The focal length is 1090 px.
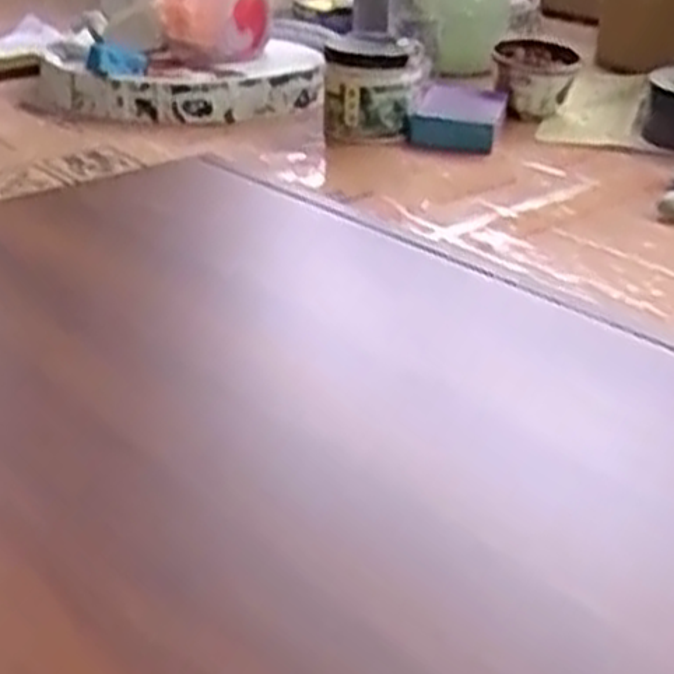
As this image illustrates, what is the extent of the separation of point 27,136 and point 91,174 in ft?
0.383

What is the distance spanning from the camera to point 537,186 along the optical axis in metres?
0.845

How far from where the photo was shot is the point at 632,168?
0.865 metres

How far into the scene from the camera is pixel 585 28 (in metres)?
1.201

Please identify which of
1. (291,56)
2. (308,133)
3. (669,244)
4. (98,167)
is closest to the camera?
(669,244)

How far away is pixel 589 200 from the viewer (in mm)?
806

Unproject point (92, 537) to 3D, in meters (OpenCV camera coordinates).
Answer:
(-0.166, 0.137, 0.740)

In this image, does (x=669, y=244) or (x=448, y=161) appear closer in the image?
(x=669, y=244)

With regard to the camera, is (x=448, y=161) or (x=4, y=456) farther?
(x=448, y=161)

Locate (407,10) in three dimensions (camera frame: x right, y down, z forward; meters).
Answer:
(0.067, -0.312, 1.048)

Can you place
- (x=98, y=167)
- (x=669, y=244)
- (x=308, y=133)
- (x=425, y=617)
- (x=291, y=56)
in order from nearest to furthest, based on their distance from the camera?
1. (x=425, y=617)
2. (x=669, y=244)
3. (x=98, y=167)
4. (x=308, y=133)
5. (x=291, y=56)

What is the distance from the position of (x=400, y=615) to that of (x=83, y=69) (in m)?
0.568

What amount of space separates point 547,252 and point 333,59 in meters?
0.266

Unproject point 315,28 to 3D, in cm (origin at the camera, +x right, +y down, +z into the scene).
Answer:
(-2.2, -30.8, 109.4)

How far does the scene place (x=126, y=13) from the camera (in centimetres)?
109.3

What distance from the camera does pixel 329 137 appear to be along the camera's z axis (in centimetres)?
93.8

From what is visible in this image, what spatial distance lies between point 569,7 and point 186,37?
46.2cm

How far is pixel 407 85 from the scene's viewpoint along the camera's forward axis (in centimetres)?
88.3

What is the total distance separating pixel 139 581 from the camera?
731mm

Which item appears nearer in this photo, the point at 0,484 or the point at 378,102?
the point at 0,484

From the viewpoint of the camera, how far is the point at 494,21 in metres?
1.058

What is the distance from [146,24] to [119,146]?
0.748ft

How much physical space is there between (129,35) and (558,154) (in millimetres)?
449
